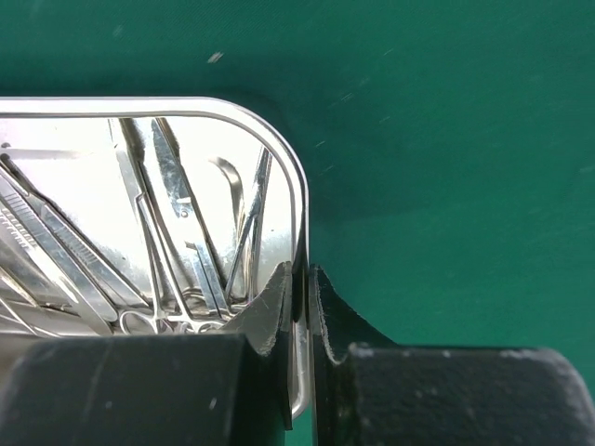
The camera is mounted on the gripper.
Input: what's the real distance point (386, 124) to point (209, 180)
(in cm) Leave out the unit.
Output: 7.6
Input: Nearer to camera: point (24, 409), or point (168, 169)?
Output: point (24, 409)
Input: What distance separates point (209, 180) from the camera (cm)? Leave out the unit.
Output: 15.4
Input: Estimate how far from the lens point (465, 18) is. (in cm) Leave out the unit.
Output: 12.6
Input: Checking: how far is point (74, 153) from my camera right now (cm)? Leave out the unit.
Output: 15.1
